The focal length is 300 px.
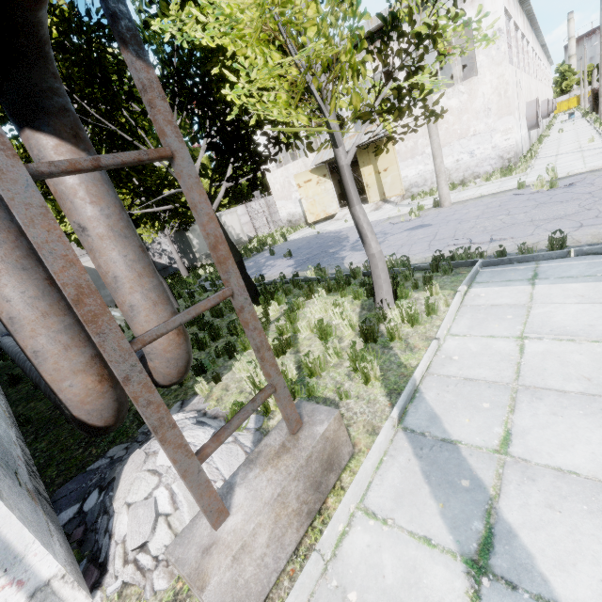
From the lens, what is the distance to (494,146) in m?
17.2

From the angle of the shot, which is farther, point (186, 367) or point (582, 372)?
point (186, 367)

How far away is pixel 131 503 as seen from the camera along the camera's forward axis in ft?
10.5

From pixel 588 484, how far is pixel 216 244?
345cm

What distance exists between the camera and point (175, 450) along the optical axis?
6.91ft

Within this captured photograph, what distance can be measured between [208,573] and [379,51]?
21.4 feet

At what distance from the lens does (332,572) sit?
2352mm

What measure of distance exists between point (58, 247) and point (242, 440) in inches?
124

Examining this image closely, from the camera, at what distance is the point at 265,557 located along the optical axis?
7.69ft

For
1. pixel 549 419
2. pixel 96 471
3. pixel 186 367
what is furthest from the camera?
pixel 96 471

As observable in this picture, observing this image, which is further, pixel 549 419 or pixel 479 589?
pixel 549 419

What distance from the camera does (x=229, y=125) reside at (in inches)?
298

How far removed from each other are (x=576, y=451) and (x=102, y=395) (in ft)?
14.9

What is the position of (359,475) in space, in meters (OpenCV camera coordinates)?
(0.56, 1.66, 2.87)

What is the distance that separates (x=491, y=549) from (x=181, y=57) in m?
8.78

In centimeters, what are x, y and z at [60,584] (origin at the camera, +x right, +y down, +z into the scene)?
(-206, 243, 258)

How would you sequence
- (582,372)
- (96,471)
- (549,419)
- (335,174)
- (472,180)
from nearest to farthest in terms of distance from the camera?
(549,419) → (582,372) → (96,471) → (472,180) → (335,174)

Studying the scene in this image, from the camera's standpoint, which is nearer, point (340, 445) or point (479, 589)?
point (479, 589)

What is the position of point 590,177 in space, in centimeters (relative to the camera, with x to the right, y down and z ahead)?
(1012, -433, 1053)

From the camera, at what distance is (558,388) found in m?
3.20

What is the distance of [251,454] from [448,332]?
3524 mm

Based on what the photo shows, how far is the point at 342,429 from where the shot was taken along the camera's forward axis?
3154 mm

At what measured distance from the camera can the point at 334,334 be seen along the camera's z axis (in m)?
6.03
